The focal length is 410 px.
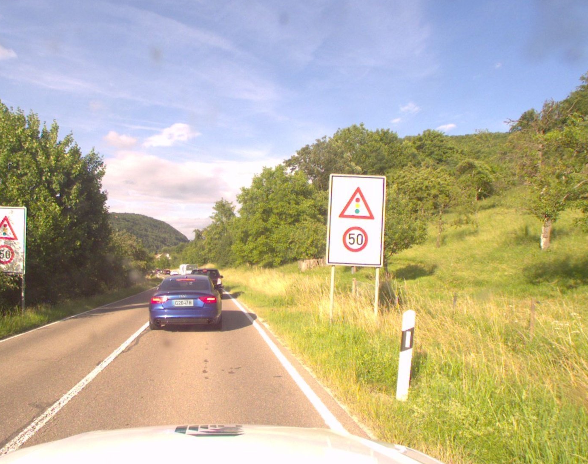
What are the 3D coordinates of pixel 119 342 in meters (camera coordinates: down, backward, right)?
(2.26, -7.87, -3.63)

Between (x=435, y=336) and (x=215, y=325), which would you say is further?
(x=215, y=325)

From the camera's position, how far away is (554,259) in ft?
61.6

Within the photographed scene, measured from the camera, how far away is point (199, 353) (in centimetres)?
715

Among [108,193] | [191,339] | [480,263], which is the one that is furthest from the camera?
[480,263]

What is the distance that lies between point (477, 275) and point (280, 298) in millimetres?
8604

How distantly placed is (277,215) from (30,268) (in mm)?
36227

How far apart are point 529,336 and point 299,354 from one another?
3932 millimetres

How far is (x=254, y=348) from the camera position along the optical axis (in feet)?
25.1

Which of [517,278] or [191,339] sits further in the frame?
[517,278]

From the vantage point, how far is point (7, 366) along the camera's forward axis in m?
5.50

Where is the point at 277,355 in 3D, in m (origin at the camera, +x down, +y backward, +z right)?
(2.12, -7.12, -0.33)

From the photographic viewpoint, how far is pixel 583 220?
12369 mm

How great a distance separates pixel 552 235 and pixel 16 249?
2874 centimetres

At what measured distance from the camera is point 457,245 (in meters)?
31.3

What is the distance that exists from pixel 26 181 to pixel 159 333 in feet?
35.6

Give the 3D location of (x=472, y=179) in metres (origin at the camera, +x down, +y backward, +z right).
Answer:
(-4.97, -47.10, 16.98)

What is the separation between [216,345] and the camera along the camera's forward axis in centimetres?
787

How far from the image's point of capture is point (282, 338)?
348 inches

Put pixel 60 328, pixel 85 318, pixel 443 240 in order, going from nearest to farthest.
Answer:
pixel 60 328 < pixel 85 318 < pixel 443 240

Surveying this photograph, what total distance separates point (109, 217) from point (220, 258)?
176ft

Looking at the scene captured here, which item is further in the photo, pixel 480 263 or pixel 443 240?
pixel 443 240

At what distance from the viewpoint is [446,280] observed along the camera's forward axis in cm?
2157
